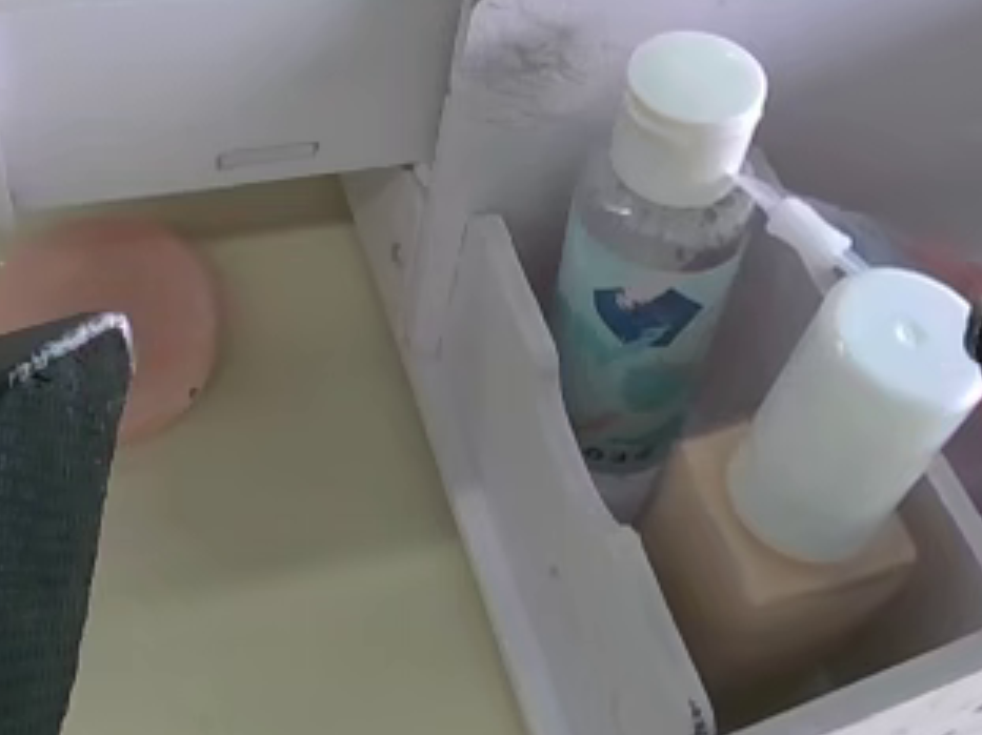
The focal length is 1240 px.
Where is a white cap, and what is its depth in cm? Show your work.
Pixel: (693, 111)
Endpoints: (666, 206), (709, 35)
Size in pixels = sqrt((709 - 666)^2 + (206 - 35)^2) = 176 px
Actual size: about 2.8 cm
Distance = focal length * actual size / size in pixels = 1240 * 2.8 / 176 = 19.7 cm
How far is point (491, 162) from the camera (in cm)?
22.9
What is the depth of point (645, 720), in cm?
19.4
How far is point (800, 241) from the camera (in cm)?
19.1
